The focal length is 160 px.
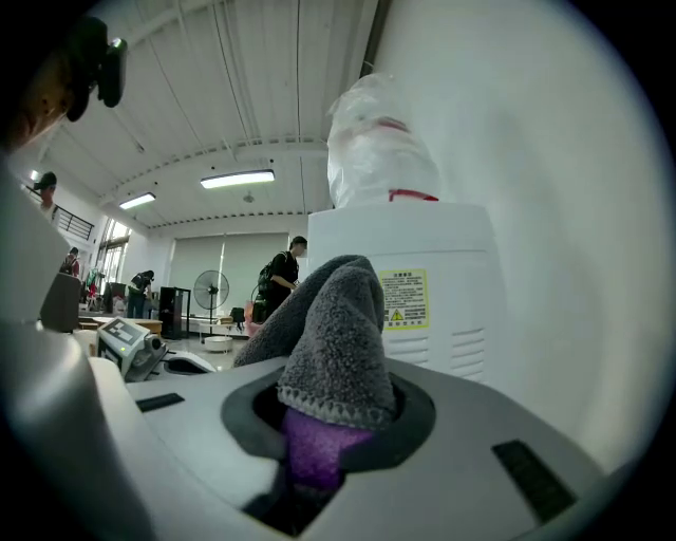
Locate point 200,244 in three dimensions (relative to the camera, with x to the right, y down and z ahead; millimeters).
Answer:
(-3602, -670, 3416)

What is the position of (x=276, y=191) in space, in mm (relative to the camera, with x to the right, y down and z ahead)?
(-1193, -1534, 2833)

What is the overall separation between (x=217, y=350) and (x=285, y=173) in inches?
120.25

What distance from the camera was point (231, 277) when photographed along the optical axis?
3406mm

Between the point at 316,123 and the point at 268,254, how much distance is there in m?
2.855

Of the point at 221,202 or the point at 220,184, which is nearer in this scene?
the point at 220,184

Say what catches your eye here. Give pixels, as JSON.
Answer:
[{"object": "dispenser", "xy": [423, 286]}, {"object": "cloth", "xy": [329, 339]}]

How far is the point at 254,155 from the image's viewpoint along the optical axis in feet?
5.824

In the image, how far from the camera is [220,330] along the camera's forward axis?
287.8cm

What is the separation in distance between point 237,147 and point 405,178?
2648 mm

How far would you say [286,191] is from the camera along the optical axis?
113.24 inches

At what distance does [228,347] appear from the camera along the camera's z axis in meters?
2.078

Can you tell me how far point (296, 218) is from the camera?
3.715m

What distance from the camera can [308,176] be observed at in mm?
2545

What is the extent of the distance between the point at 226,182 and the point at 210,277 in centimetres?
189.6

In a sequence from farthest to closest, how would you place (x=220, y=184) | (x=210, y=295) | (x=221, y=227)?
(x=221, y=227) → (x=210, y=295) → (x=220, y=184)

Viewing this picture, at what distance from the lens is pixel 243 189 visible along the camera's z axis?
8.646 ft

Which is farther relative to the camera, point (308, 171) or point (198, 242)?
point (198, 242)
